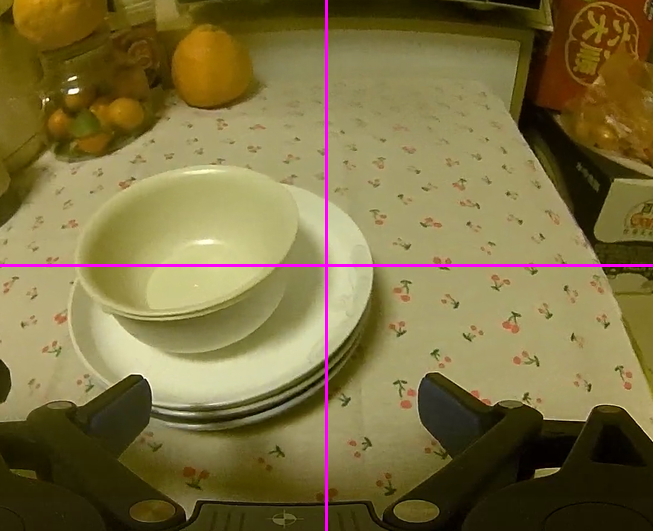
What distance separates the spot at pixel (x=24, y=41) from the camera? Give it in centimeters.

36.4 centimeters.

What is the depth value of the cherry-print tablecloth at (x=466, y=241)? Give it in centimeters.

32.0 centimeters.

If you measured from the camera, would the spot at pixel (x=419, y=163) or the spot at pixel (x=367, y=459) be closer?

The spot at pixel (x=367, y=459).

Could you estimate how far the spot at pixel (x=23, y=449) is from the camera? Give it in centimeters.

6.8 centimeters.

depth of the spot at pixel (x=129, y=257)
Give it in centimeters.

23.0 centimeters.

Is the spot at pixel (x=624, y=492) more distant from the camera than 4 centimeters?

Yep.

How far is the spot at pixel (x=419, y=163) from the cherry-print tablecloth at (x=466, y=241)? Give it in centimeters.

10.8 centimeters.

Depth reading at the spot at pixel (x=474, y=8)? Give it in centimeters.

50.1 centimeters.

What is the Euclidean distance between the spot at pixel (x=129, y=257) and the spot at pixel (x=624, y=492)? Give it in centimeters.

23.9 centimeters.

